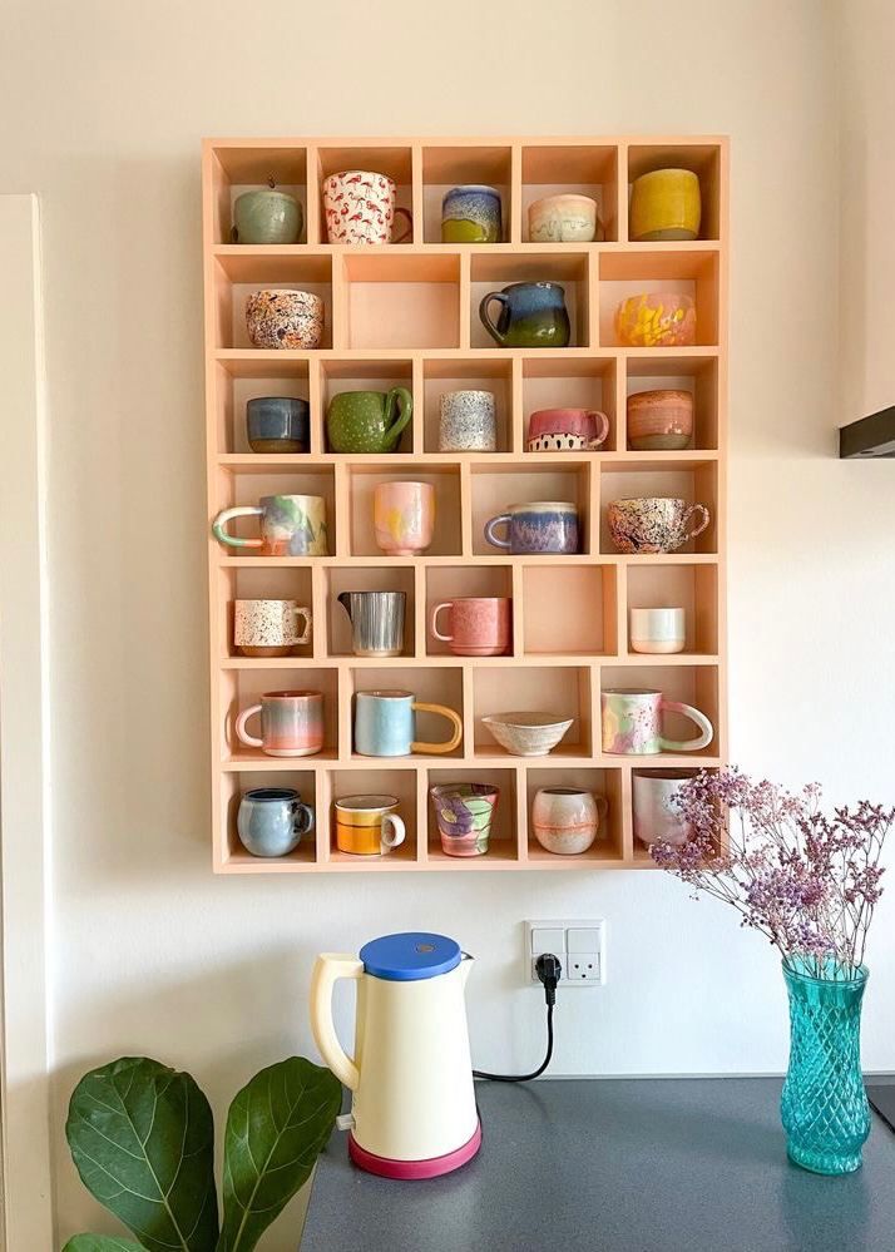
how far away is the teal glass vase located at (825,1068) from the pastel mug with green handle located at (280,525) 2.8 feet.
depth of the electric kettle 4.4 feet.
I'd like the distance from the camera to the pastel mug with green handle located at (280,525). 4.8 feet.
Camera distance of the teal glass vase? 4.4 feet.
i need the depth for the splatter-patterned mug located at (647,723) 4.8 feet.
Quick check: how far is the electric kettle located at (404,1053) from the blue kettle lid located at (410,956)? 0.3 feet.
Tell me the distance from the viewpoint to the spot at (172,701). 5.1 feet.
